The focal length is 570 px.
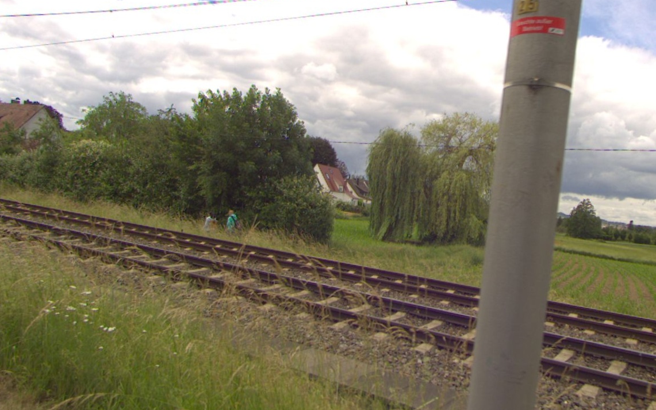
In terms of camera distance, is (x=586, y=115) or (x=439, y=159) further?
(x=439, y=159)

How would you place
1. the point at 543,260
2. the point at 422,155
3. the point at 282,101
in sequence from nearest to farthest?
the point at 543,260 → the point at 282,101 → the point at 422,155

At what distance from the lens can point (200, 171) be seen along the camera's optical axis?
32111 mm

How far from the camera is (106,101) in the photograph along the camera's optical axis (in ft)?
224

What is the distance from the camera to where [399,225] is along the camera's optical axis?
174 feet

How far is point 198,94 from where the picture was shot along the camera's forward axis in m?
32.9

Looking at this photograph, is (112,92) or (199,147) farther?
(112,92)

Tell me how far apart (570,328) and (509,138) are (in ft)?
26.5

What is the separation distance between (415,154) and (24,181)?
31.2m

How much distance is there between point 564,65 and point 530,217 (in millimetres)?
436

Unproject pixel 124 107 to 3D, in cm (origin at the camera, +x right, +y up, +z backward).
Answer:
(-2264, 1055, -6828)

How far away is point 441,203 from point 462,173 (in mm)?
3318

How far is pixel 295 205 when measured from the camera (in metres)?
27.0

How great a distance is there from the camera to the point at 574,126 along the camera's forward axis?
162 centimetres

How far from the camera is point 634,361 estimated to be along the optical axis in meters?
6.68

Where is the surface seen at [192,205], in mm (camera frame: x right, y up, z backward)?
(-7129, -43, -31755)

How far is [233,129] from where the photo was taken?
95.6 feet

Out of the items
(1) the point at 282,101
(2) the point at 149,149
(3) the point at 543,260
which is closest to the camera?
(3) the point at 543,260

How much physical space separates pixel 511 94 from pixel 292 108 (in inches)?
1103

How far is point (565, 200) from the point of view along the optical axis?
1.63 meters

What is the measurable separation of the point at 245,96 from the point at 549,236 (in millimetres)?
28587

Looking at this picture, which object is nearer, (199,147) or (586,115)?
(586,115)

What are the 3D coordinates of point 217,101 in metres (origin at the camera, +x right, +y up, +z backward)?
(-5.39, 4.93, -29.35)
